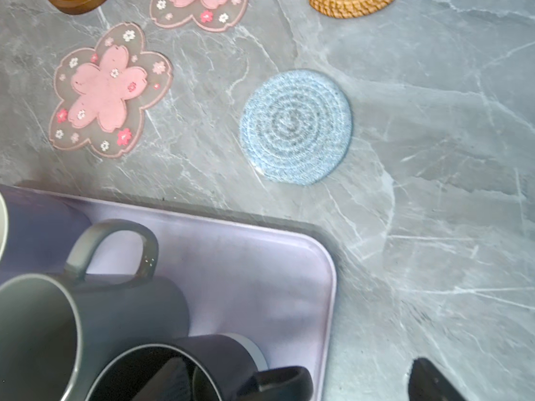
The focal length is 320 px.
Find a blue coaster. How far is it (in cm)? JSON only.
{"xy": [297, 118], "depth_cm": 29.7}
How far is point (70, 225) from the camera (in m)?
0.29
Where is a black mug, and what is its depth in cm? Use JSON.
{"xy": [243, 395], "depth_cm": 17.5}
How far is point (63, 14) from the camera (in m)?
0.41
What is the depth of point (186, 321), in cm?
27.3
